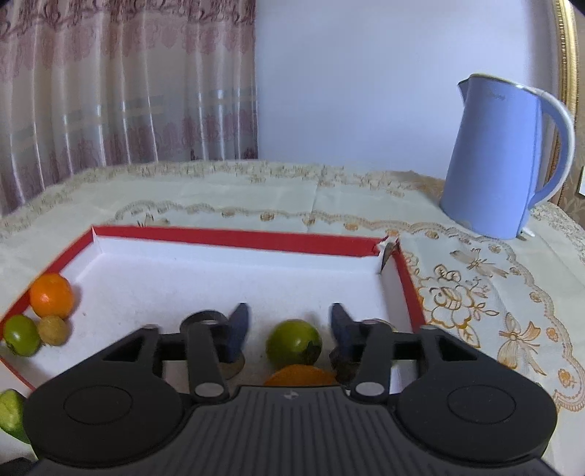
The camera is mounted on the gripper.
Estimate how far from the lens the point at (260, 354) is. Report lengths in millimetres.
Approx. 170 mm
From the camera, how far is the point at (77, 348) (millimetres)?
Approx. 153 mm
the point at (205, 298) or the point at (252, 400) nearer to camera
The point at (252, 400)
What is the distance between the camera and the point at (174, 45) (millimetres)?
Approx. 734 mm
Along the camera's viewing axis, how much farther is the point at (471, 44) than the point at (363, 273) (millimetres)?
Approx. 325 mm
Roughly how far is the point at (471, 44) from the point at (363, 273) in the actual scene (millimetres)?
Approx. 922 mm
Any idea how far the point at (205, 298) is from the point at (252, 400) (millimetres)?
Approx. 170 mm
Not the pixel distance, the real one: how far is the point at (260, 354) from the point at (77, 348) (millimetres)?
Approx. 147 mm
